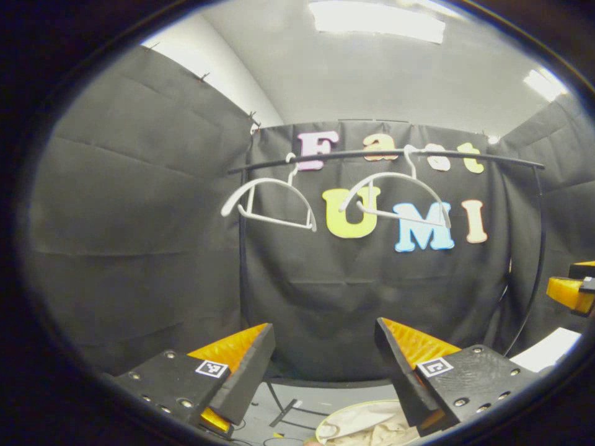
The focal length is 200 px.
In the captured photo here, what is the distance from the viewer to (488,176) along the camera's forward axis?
3.070ft

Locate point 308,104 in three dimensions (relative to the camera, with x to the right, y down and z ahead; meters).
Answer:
(0.093, -1.883, 2.330)

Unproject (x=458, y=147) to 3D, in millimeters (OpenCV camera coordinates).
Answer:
(1187, -670, 1016)

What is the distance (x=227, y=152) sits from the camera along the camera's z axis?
1.112m

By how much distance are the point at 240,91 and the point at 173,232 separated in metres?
1.830

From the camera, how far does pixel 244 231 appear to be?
1167 millimetres

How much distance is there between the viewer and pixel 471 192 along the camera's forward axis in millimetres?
960

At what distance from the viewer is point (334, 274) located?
1028mm

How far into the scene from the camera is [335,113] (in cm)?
240.9

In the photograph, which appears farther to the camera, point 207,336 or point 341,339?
point 341,339

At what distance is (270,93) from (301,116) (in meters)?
0.663

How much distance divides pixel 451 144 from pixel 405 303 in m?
1.319

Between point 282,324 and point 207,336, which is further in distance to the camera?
point 282,324

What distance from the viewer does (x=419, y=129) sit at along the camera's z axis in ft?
3.637

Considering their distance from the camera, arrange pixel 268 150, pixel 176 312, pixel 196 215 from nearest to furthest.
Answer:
pixel 176 312 < pixel 196 215 < pixel 268 150

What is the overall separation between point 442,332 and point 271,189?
1.527 metres

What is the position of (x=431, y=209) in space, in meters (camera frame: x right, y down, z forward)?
(0.807, -0.101, 1.008)

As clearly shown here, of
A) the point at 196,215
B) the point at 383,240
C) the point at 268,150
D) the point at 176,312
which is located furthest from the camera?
the point at 268,150

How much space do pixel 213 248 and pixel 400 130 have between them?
4.851ft

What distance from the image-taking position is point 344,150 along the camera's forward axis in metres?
1.195

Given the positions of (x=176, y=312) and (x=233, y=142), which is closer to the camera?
(x=176, y=312)

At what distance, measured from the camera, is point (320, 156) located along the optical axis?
47.1 cm

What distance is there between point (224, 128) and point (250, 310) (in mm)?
1282
